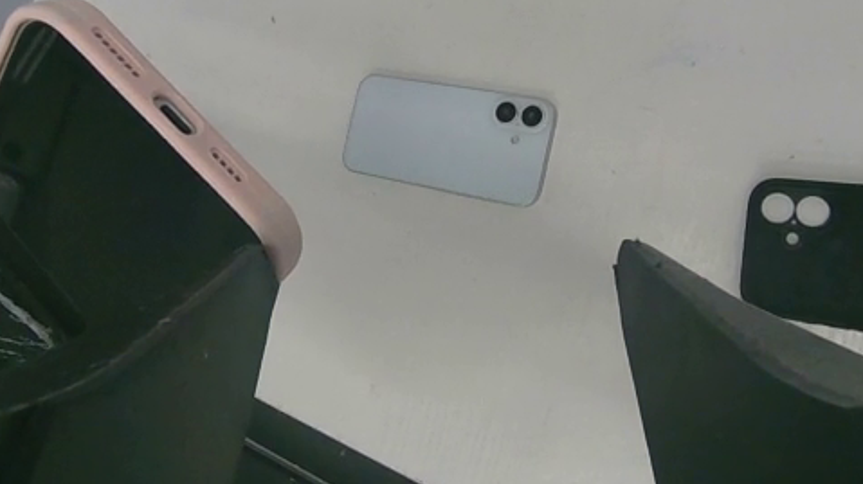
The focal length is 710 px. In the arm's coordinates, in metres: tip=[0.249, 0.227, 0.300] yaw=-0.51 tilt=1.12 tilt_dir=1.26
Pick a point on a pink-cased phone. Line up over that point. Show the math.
Pink-cased phone: at (71, 15)
Where the gripper would land: (639, 294)
Gap right in the image ≈ -0.067 m
Gap up in the image ≈ 0.050 m
Image right, in the arm's axes = (cos(yaw), sin(yaw)) = (cos(-0.51), sin(-0.51)) = (0.873, -0.488)
Image up, in the arm's axes = (-sin(yaw), cos(yaw)) = (0.488, 0.873)
Move = gap right × image right + gap up × image up = -0.067 × (0.873, -0.488) + 0.050 × (0.488, 0.873) = (-0.034, 0.076) m
New position = tip + move = (0.249, 0.227) + (-0.034, 0.076) = (0.215, 0.303) m
Length of the move = √((-0.034)² + 0.076²) = 0.083 m
Lined up before the move (within 0.02 m)? 0.083 ≥ 0.02, so no
